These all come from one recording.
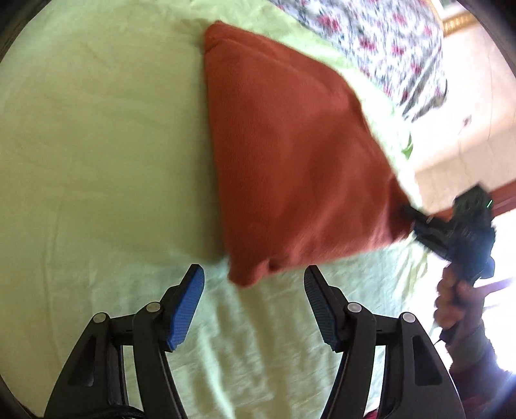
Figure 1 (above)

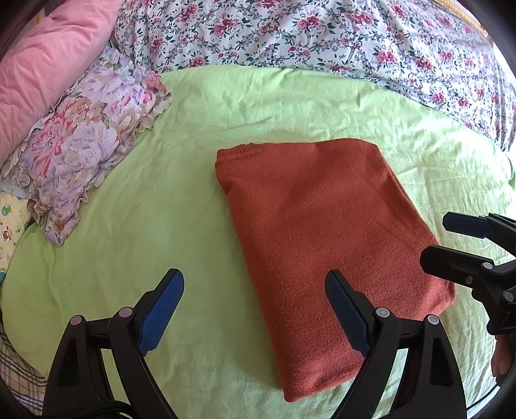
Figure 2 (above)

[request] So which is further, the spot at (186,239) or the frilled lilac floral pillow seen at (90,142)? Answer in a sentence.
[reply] The more distant is the frilled lilac floral pillow seen at (90,142).
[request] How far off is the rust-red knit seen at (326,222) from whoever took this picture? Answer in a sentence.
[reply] That's 7.8 inches.
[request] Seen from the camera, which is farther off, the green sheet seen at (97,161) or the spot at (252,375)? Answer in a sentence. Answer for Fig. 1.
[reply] The spot at (252,375) is farther.
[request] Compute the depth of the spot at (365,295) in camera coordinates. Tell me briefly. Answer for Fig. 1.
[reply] Somewhere near 9.8 inches.
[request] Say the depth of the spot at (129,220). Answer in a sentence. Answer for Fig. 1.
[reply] It's 4.4 inches away.
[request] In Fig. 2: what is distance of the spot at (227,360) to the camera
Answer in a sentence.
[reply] The camera is 6.4 inches from the spot at (227,360).
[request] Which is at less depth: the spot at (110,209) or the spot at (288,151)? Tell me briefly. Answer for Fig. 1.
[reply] Should be the spot at (110,209).
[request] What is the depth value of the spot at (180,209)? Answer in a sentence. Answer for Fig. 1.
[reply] It's roughly 5.3 inches from the lens.
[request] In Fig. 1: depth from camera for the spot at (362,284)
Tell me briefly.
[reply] Around 9.9 inches.
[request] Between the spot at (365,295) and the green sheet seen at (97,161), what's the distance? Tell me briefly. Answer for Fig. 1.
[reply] Straight line: 13.8 inches.
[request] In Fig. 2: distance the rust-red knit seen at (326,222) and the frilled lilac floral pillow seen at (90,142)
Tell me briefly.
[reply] About 17.2 inches.
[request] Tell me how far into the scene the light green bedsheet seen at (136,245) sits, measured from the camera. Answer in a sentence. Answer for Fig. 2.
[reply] It's 9.2 inches away.
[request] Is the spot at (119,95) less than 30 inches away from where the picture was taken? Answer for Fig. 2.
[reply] yes
